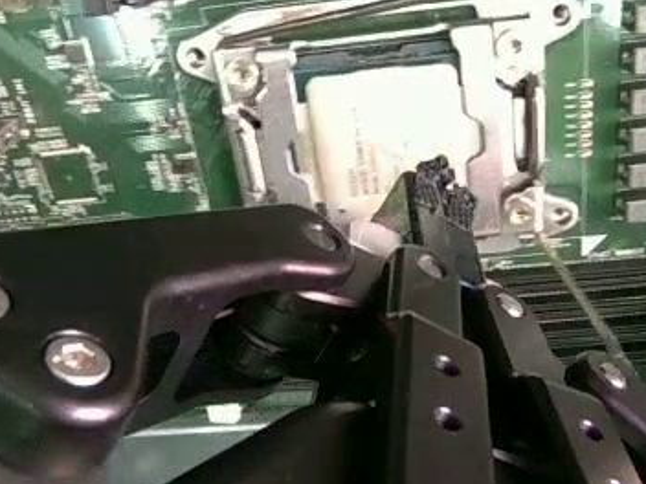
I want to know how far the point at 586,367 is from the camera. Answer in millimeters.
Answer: 118 mm or so.
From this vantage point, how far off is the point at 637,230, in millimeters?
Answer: It's 204 mm away.
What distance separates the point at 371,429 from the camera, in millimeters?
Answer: Estimated at 86 mm.
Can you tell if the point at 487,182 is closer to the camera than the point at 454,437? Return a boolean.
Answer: False
